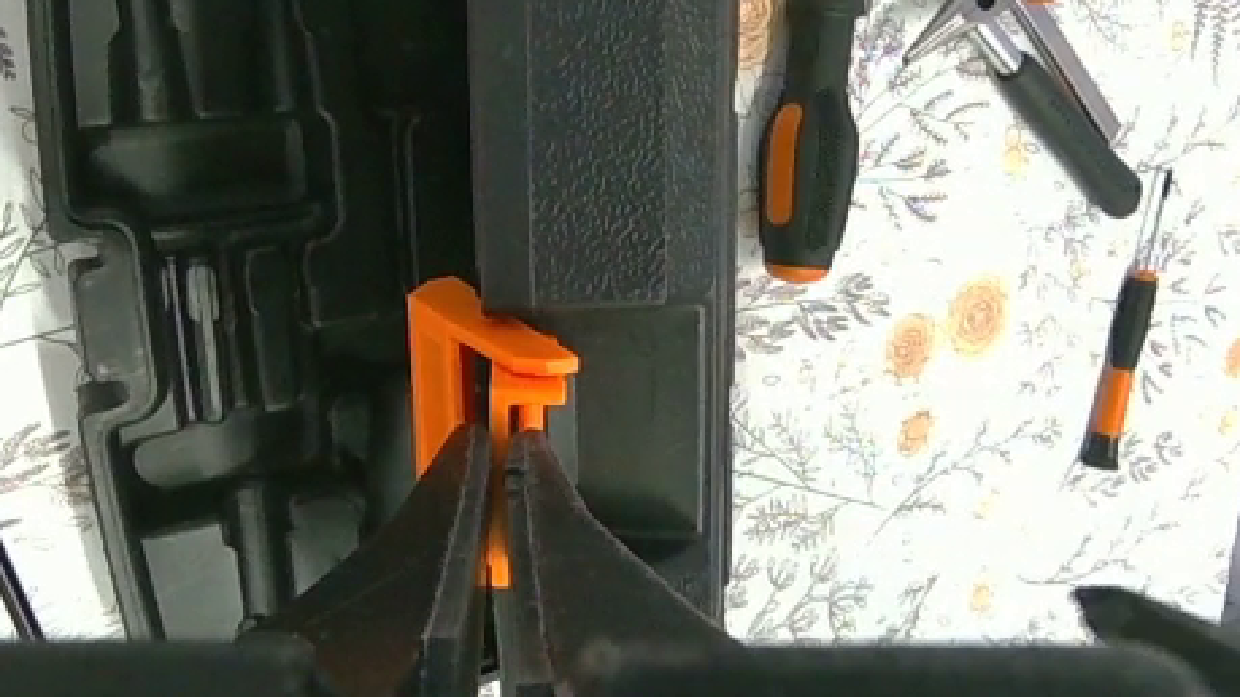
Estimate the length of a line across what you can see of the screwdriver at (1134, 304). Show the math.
True span ≈ 14.1 cm
Opposite edges: (1097, 465), (1165, 173)
Span in pixels = √((1165 − 1097)² + (465 − 173)²) = 300 px
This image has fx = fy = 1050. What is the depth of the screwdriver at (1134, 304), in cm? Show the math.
Distance = focal length × true span ÷ span in pixels = 1050 × 14.1 ÷ 300 = 49.4 cm
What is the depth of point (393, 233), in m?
0.273
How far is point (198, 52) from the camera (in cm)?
24.7
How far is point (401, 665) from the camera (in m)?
0.070
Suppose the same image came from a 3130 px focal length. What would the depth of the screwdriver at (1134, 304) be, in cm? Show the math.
Distance = focal length × true span ÷ span in pixels = 3130 × 14.1 ÷ 300 = 147.1 cm
